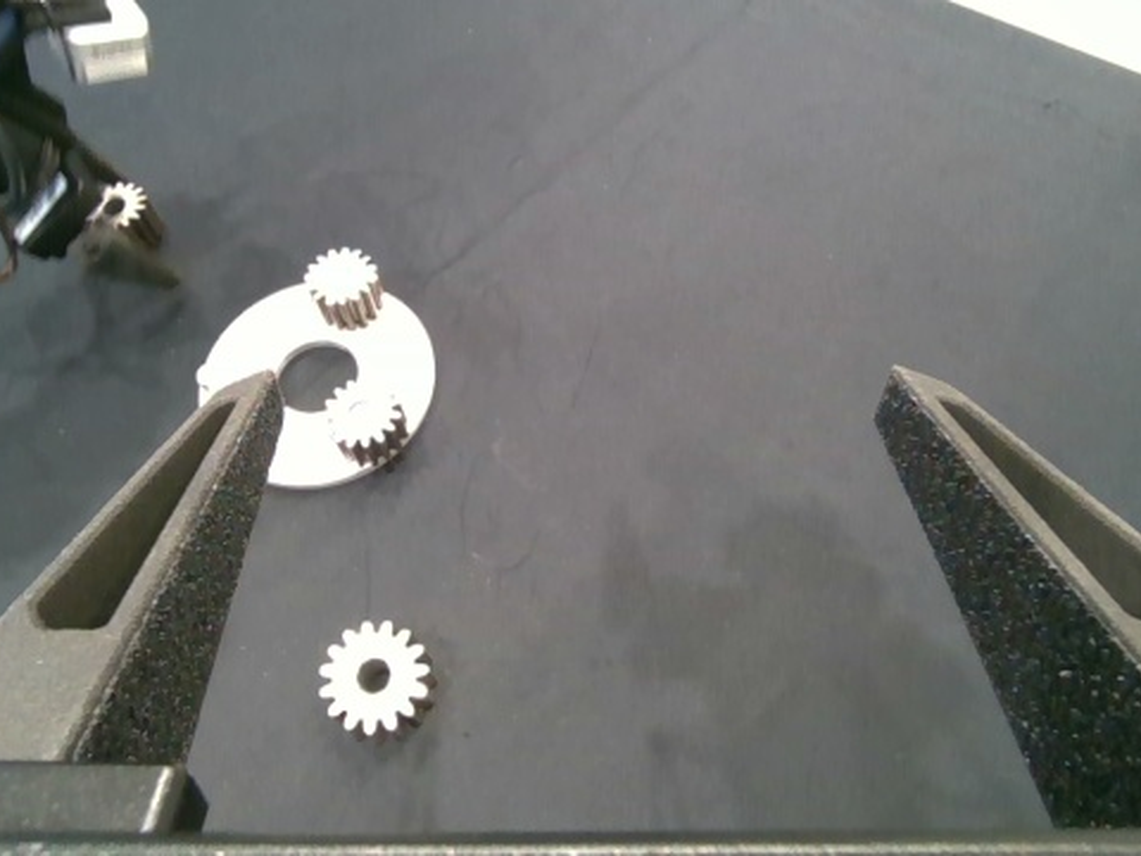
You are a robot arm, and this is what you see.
The small silver short-toothed smaller gear located at (343, 281) is approximately 4cm in width.
